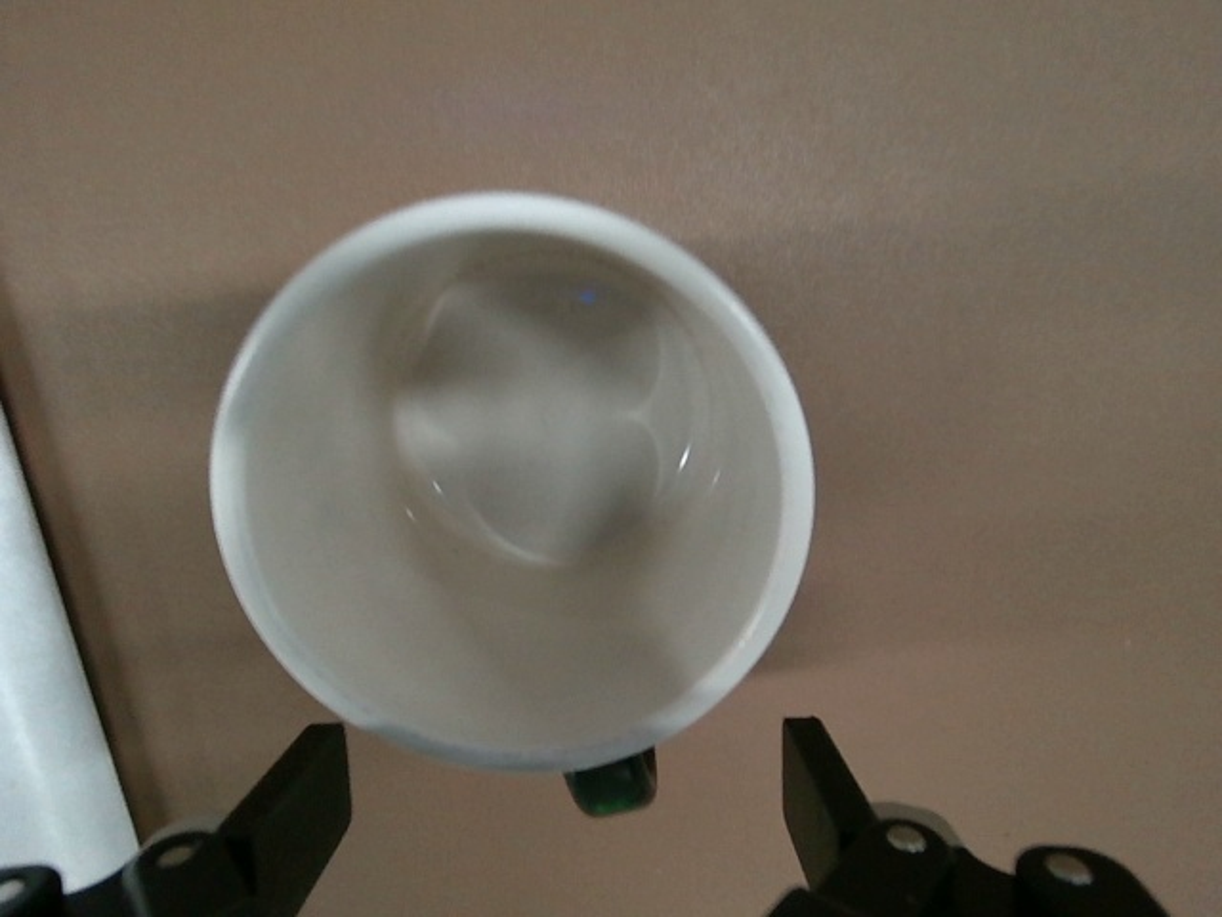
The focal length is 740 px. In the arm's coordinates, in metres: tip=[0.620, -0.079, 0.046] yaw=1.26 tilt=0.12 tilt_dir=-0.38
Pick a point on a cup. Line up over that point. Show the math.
Cup: pixel (516, 472)
Where the gripper would land: (578, 626)
Error right in the image ≈ -0.016 m
Error up in the image ≈ 0.046 m
Image right, in the arm's axes = (cos(yaw), sin(yaw)) = (cos(1.26), sin(1.26)) = (0.306, 0.952)
Image up, in the arm's axes = (-sin(yaw), cos(yaw)) = (-0.952, 0.306)
Move = error right × image right + error up × image up = -0.016 × (0.306, 0.952) + 0.046 × (-0.952, 0.306) = (-0.049, -0.001) m
New position = tip + move = (0.620, -0.079) + (-0.049, -0.001) = (0.571, -0.080) m
Distance to move = √((-0.049)² + (-0.001)²) = 0.049 m
Lined up already (within 0.02 m)? 0.049 ≥ 0.02, so no
